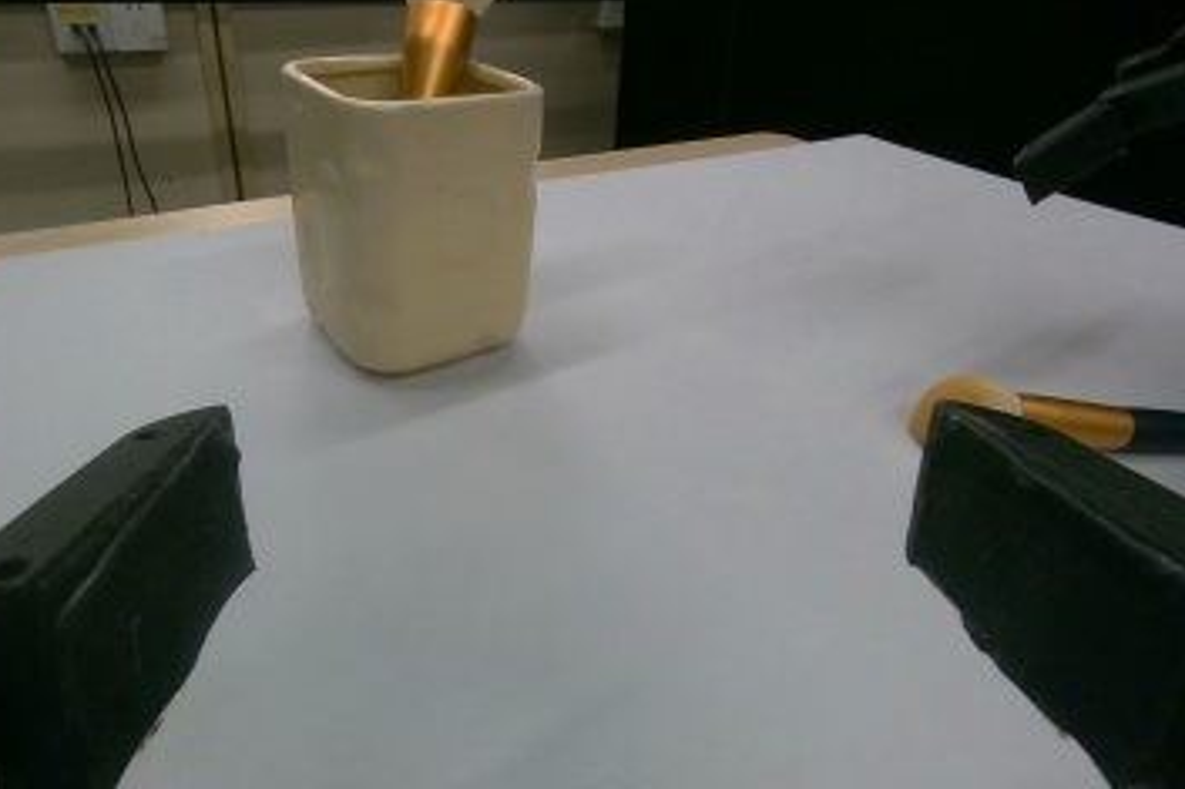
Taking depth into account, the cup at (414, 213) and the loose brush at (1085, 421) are 0.263m apart.
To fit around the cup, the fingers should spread 0.093m.
